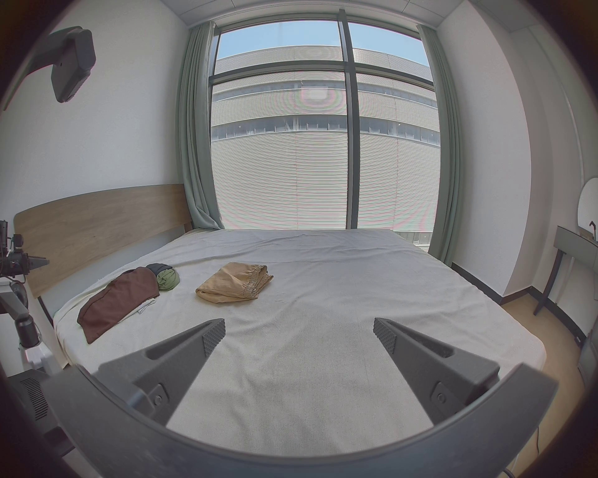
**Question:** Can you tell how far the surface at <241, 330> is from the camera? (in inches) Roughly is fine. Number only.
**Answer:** 16

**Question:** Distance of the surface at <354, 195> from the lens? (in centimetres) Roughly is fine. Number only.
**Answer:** 139

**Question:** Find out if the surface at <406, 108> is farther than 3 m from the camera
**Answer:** No

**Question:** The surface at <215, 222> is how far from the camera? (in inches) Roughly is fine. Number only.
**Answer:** 57

